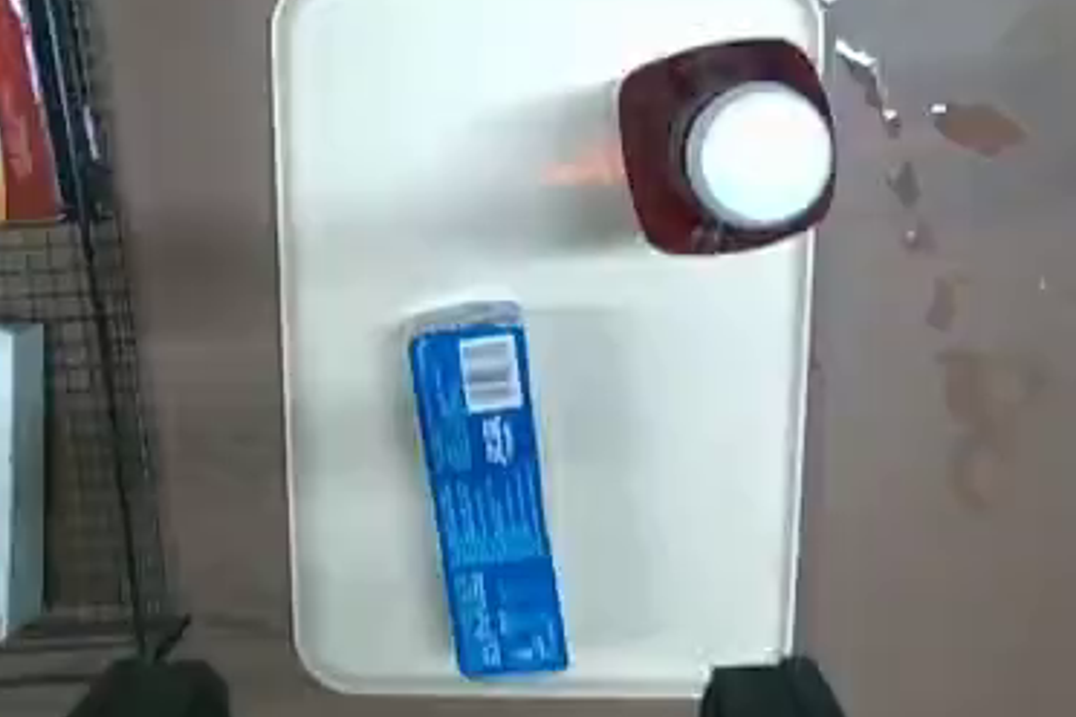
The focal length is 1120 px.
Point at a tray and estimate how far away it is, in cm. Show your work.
Location: (443, 91)
Edge pixels: (285, 328), (809, 332)
Span in pixels = √((809 - 285)² + (332 - 328)²) = 524 px
Real span ≈ 26.8 cm
Depth = focal length · real span / span in pixels = 1120 · 26.8 / 524 = 57.3 cm
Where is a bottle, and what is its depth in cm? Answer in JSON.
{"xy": [724, 122], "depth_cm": 31.2}
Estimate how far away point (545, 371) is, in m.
0.578
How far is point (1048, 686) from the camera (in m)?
0.609
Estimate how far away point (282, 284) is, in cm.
57.1
